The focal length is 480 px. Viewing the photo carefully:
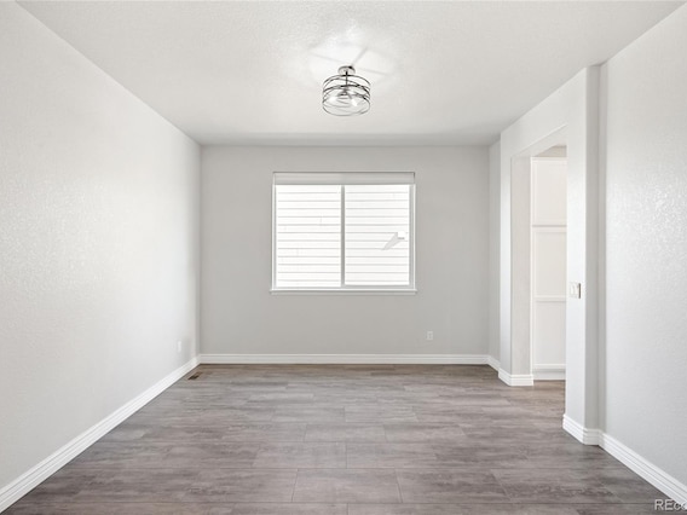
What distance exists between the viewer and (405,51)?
3068 millimetres

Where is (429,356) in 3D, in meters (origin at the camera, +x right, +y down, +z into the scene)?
(1.04, 1.19, 5.74)

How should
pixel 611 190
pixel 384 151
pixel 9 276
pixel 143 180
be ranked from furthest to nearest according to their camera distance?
pixel 384 151 > pixel 143 180 > pixel 611 190 > pixel 9 276

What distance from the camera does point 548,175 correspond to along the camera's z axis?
493cm

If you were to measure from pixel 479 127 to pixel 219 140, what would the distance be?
2894 millimetres

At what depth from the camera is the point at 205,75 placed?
3495mm

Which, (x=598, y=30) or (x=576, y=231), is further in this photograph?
(x=576, y=231)

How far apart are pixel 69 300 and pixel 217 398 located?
1774mm

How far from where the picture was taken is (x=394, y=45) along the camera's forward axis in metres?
2.98

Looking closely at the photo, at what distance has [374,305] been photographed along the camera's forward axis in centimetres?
577

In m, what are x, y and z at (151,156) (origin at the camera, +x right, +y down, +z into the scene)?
(-1.74, -0.92, 4.33)

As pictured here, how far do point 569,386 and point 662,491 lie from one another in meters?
0.99

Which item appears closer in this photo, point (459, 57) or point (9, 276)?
point (9, 276)

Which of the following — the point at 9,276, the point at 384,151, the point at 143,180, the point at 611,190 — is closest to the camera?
the point at 9,276

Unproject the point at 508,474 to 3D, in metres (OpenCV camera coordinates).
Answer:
(0.98, 1.29, 2.83)

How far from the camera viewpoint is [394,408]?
4.07m

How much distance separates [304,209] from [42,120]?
3.31 metres

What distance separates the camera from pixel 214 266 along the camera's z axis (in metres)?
5.77

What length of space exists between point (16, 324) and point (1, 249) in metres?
0.41

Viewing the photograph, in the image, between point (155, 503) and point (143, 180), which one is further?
point (143, 180)

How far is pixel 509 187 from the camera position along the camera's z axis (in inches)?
192

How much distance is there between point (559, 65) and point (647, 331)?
6.13 ft

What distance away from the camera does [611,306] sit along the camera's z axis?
313 cm
